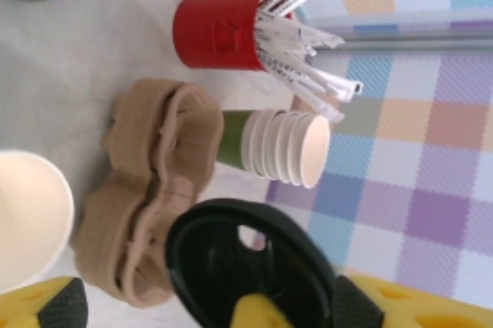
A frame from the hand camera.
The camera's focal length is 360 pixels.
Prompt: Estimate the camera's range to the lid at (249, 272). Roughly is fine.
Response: ~18 centimetres

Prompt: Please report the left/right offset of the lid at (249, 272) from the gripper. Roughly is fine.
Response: 2 centimetres right

